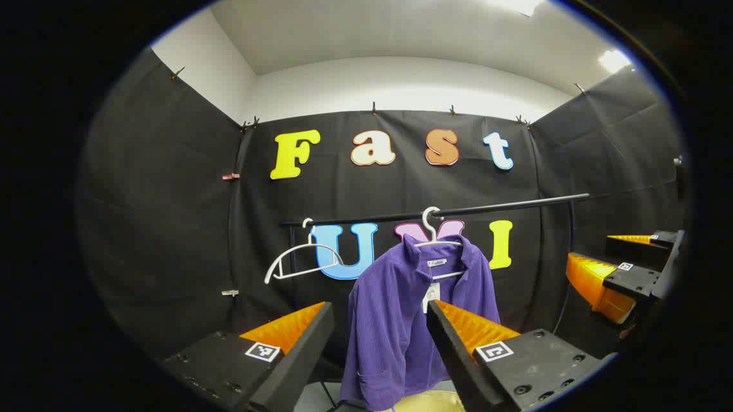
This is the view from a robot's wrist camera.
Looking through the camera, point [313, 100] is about 145 cm away.
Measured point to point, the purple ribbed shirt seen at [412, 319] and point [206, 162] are 121 cm apart.
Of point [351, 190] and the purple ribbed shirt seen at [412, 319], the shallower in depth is the purple ribbed shirt seen at [412, 319].
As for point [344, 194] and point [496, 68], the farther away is point [496, 68].
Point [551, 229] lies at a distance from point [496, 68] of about 196 cm.
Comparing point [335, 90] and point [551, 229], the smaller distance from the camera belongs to point [551, 229].
